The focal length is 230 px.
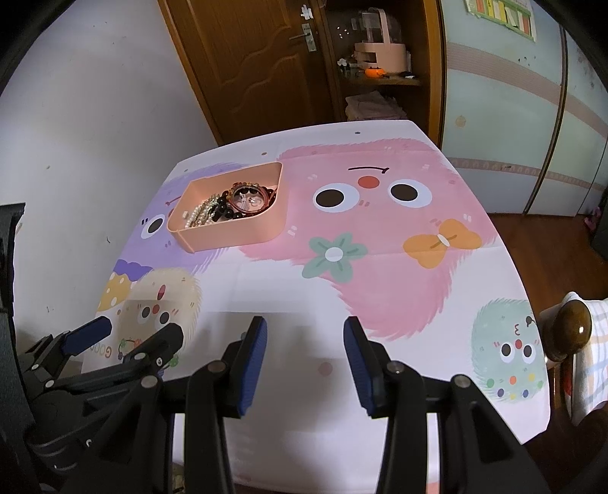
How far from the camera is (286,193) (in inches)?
13.49

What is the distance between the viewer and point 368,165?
0.37 metres

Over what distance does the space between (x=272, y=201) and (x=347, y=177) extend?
5.09 inches

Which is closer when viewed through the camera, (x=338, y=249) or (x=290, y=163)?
(x=338, y=249)

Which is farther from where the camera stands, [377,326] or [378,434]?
[377,326]

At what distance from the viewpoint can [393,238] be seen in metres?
0.27

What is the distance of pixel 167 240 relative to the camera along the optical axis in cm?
36.2

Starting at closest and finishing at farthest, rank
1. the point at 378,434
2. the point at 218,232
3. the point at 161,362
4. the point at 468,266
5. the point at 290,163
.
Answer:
the point at 161,362, the point at 378,434, the point at 468,266, the point at 218,232, the point at 290,163

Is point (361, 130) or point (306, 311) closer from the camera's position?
point (306, 311)

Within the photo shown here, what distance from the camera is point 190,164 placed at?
543mm

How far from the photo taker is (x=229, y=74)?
1049mm

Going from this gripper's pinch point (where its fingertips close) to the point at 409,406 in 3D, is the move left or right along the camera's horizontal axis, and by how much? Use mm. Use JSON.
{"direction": "right", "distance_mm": 31}

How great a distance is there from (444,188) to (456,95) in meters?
0.70

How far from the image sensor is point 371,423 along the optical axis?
0.16 m

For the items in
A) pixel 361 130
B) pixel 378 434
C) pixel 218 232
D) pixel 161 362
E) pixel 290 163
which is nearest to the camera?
pixel 161 362

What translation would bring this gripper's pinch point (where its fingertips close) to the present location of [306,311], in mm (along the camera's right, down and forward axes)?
(1, 15, 107)

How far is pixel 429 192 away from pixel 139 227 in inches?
22.40

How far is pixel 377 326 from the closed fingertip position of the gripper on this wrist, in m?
0.11

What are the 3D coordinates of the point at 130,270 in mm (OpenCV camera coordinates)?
(-320, 16, 341)

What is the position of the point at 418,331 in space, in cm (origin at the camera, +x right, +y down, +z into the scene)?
(10.9, 6.7, 19.8)

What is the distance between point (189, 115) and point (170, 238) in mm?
1257

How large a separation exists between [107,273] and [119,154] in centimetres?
50.3

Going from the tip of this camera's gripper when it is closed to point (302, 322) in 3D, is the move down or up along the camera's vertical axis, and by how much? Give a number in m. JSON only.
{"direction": "down", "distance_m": 0.024}

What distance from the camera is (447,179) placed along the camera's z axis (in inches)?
12.50

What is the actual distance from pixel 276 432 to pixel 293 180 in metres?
0.36

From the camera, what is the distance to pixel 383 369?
0.253 ft

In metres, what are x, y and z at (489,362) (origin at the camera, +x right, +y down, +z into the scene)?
(0.180, 0.098, 0.157)
